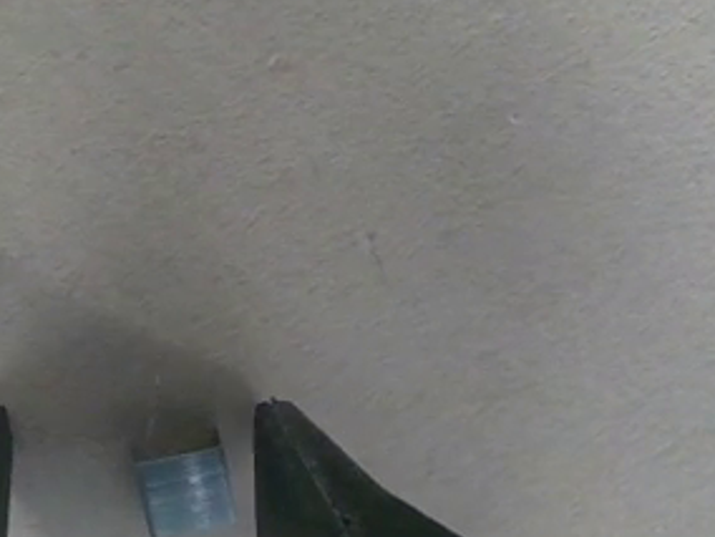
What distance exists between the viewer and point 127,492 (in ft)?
0.507

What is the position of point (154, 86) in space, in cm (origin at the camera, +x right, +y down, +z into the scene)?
(-2.5, -2.2, 13.3)

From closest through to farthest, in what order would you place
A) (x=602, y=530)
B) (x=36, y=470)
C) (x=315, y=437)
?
(x=315, y=437), (x=36, y=470), (x=602, y=530)

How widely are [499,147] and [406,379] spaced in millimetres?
35

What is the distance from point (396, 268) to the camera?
0.151m

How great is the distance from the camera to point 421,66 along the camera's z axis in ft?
0.460

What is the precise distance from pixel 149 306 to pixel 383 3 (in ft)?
0.159

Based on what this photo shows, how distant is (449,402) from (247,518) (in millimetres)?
34

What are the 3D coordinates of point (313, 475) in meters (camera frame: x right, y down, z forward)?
(-0.005, 0.021, 0.112)

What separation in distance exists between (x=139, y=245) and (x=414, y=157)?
37 mm

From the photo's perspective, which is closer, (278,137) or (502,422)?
(278,137)

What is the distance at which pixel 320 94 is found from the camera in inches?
5.46

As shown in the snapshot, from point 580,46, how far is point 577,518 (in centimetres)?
7.2

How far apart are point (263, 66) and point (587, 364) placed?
64mm

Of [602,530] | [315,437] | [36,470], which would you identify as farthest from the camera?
[602,530]

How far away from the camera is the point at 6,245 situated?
13.6cm

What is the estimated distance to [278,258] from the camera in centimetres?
14.6

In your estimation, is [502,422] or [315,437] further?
[502,422]

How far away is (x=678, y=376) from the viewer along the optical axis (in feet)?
0.551

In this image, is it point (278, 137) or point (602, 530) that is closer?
point (278, 137)

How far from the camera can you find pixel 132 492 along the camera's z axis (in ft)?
0.508

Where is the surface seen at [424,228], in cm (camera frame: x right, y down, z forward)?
(0.8, -0.5, 14.9)

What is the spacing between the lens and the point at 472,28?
0.140 m
